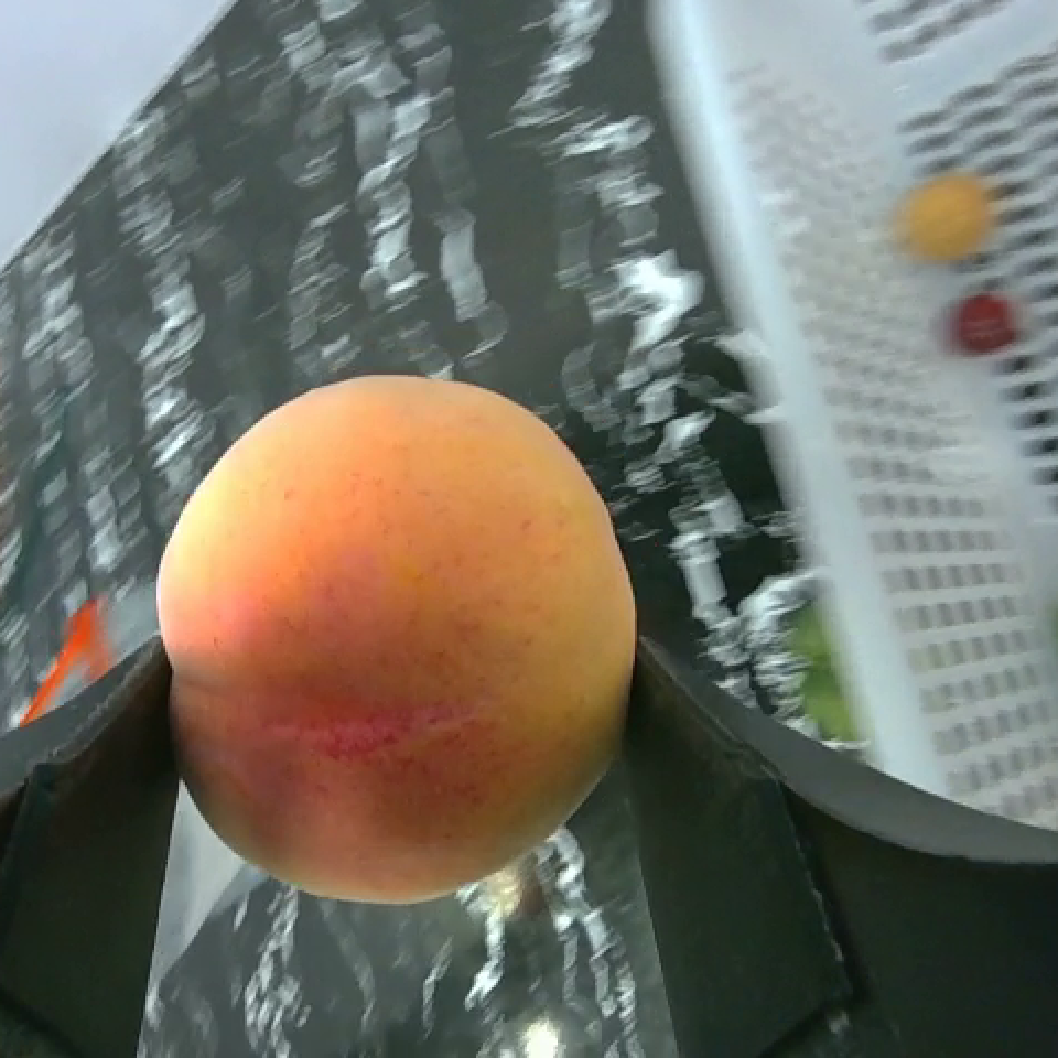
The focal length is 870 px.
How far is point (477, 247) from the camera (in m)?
0.434
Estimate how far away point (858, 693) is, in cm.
21.2
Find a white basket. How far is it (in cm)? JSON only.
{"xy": [948, 479], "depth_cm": 25.0}
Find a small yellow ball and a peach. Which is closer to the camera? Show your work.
Small yellow ball: pixel (948, 214), depth ≈ 27.5 cm
Peach: pixel (395, 596), depth ≈ 10.6 cm
Comparison: 10.6 < 27.5
Answer: peach
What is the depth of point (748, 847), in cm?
8.9
